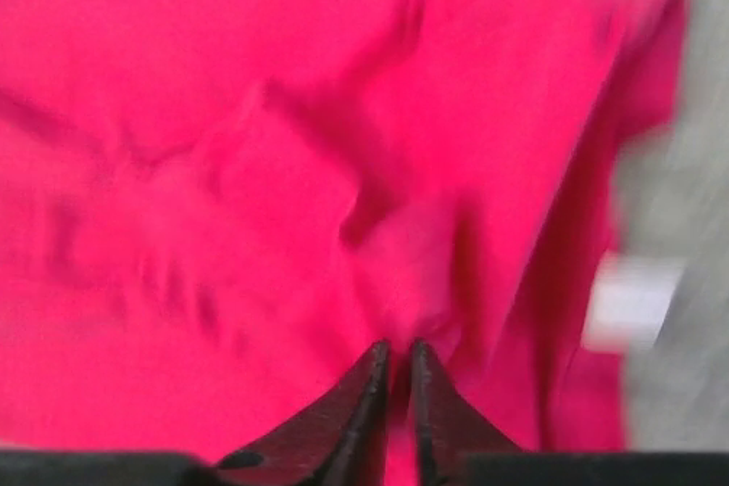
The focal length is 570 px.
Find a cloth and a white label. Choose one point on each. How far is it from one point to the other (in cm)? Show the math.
Cloth: pixel (223, 180), depth ≈ 23.9 cm
White label: pixel (632, 289), depth ≈ 23.0 cm
Offset across the image ≈ 17.4 cm
Depth offset = 23.9 - 23.0 = 0.9 cm
Distance = √(offset across the image² + depth offset²) = √(17.4² + 0.9²) = 17.4 cm
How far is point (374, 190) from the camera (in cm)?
23.1
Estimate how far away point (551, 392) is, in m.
0.23
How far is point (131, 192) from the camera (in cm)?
24.7
